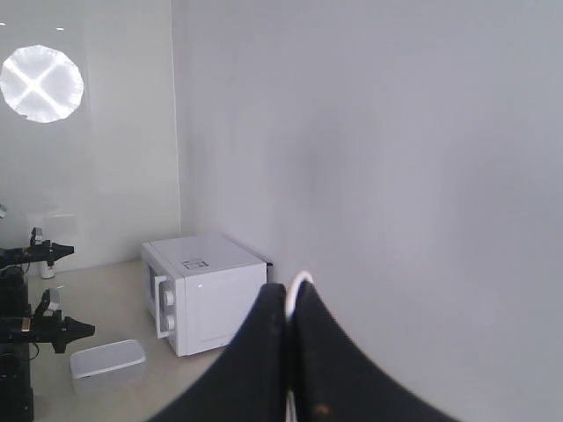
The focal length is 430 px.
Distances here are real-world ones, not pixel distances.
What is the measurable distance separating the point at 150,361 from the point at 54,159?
116.2 cm

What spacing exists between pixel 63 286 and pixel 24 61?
0.983m

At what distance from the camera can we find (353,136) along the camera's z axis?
99.9 centimetres

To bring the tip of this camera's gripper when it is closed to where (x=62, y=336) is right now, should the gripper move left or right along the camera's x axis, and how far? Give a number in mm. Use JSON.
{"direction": "left", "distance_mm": 538}

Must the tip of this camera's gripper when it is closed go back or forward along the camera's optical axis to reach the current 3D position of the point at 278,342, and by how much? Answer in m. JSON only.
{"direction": "back", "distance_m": 0.033}

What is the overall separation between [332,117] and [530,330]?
61.3cm

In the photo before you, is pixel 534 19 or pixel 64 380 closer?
pixel 534 19

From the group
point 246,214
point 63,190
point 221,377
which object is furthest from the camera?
point 63,190

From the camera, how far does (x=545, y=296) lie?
0.648 metres

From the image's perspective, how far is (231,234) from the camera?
1.693 m

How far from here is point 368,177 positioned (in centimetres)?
96.8

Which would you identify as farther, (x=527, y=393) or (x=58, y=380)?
(x=58, y=380)

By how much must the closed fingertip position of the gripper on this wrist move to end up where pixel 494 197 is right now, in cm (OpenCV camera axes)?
(34.5, -2.8, 58.4)

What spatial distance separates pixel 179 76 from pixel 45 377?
4.516 ft

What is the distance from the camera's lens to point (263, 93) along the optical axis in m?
1.357

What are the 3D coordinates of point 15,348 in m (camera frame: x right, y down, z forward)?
(-0.648, 0.380, 1.072)

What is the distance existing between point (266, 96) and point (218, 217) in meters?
0.652

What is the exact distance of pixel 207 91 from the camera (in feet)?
5.819

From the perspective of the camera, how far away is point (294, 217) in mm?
1269

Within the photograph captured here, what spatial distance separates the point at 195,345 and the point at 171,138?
3.885ft

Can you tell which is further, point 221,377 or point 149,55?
point 149,55

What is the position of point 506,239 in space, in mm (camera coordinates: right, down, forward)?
(360, 73, 694)

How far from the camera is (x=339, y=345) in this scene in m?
0.084

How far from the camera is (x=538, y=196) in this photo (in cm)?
64.2

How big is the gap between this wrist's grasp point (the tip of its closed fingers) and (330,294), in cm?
106.0

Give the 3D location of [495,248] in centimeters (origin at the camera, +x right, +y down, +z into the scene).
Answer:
(35.2, 8.9, 71.2)

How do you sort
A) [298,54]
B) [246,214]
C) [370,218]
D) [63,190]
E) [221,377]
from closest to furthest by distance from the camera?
[221,377] → [370,218] → [298,54] → [246,214] → [63,190]
